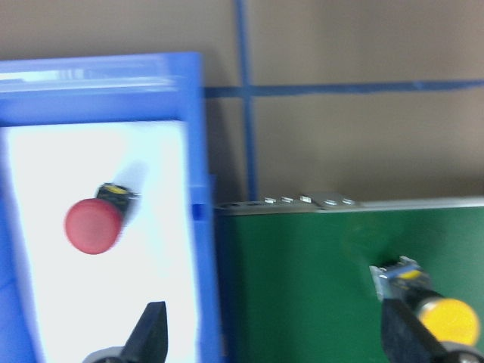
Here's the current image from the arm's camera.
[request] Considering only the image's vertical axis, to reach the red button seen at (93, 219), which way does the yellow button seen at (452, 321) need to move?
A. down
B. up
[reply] B
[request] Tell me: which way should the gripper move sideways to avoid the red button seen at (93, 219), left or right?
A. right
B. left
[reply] A
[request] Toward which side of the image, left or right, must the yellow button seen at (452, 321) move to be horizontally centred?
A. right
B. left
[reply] B
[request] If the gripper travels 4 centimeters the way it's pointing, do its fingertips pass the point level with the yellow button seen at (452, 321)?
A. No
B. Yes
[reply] A
